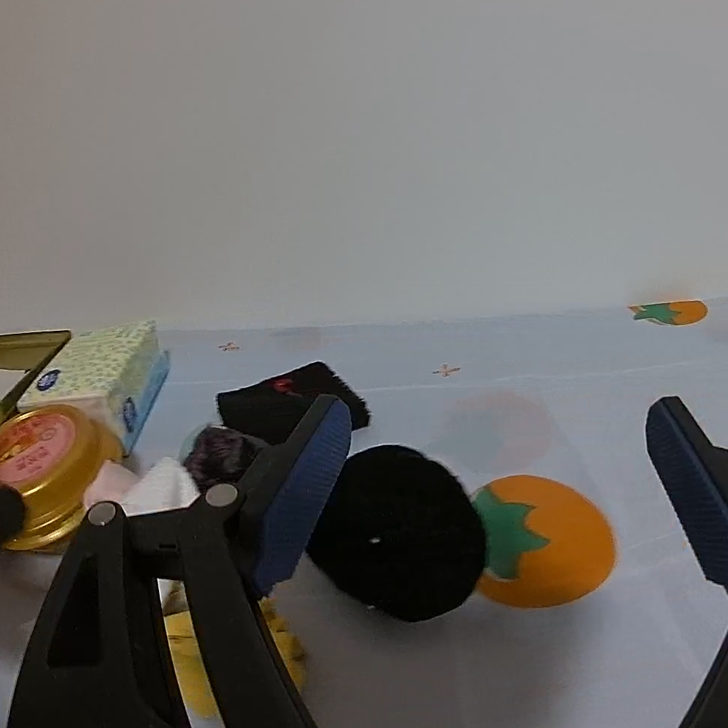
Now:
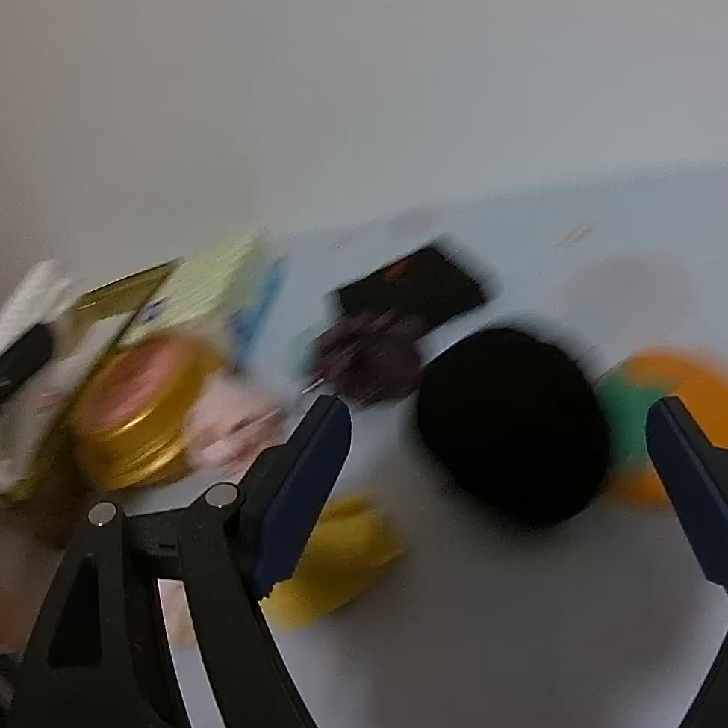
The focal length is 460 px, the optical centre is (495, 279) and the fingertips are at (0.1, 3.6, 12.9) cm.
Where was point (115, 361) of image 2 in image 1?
[10, 421]
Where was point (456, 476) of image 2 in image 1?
[338, 580]
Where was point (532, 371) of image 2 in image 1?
[421, 482]
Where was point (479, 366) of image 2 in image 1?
[369, 479]
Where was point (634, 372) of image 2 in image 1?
[500, 494]
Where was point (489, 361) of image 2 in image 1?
[378, 474]
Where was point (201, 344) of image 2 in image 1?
[98, 424]
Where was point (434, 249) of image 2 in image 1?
[323, 365]
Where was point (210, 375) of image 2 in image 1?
[104, 457]
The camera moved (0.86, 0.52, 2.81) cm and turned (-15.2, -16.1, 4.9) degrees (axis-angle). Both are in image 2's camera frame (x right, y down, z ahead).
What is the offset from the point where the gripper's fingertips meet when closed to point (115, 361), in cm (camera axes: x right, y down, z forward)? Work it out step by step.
Same point in image 1: (10, 421)
Lens distortion: too large to triangulate
Depth by eye: about 21.4 cm
Right of the camera: about -24.1 cm
Down from the camera: about 5.2 cm
From the fingertips = (right, down, depth) - fingertips = (-24.1, 5.2, 21.4) - (0.1, 3.6, 12.9) = (-24.2, 1.6, 8.5) cm
Between the fingers? no
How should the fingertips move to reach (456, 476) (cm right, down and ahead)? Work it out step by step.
Same point in image 1: (338, 580)
Lens distortion: too large to triangulate
Depth by eye: about 16.2 cm
Right of the camera: about -1.5 cm
Down from the camera: about 7.4 cm
From the fingertips = (right, down, depth) - fingertips = (-1.5, 7.4, 16.2) - (0.1, 3.6, 12.9) = (-1.6, 3.8, 3.3) cm
Between the fingers? no
